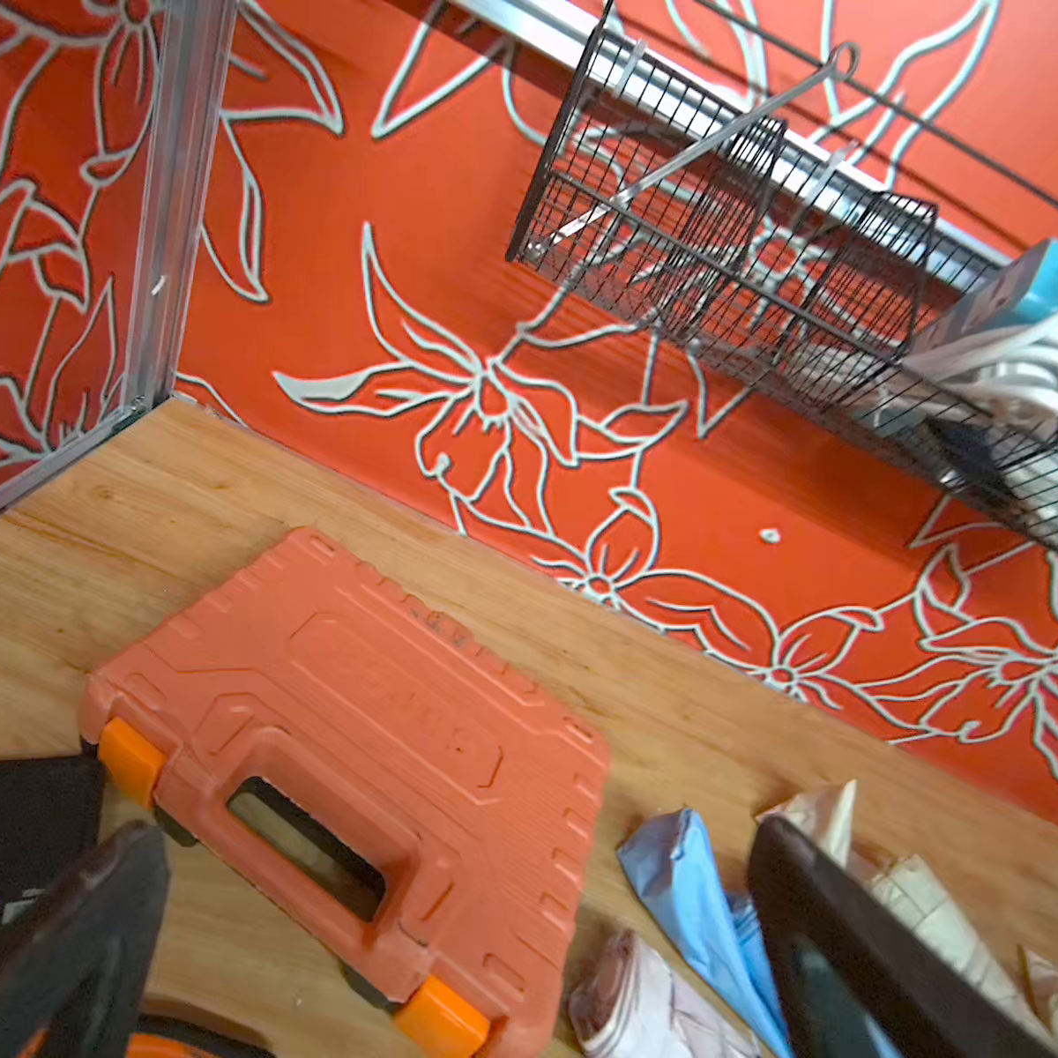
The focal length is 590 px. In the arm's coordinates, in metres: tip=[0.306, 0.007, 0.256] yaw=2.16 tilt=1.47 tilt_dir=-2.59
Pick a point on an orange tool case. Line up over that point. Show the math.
Orange tool case: pixel (359, 733)
Going straight down, the gripper lands: below the picture
Error right in the picture ≈ 0.020 m
Error up in the picture ≈ 0.158 m
Picture right, in the arm's axes = (cos(yaw), sin(yaw)) = (cos(2.16), sin(2.16)) = (-0.556, 0.831)
Picture up, in the arm's axes = (-sin(yaw), cos(yaw)) = (-0.831, -0.556)
Move = error right × picture right + error up × picture up = 0.020 × (-0.556, 0.831) + 0.158 × (-0.831, -0.556) = (-0.142, -0.071) m
Target = tip + move = (0.306, 0.007) + (-0.142, -0.071) = (0.164, -0.064) m
Distance to move = √((-0.142)² + (-0.071)²) = 0.159 m
Lined up already (within 0.02 m)? 0.159 ≥ 0.02, so no
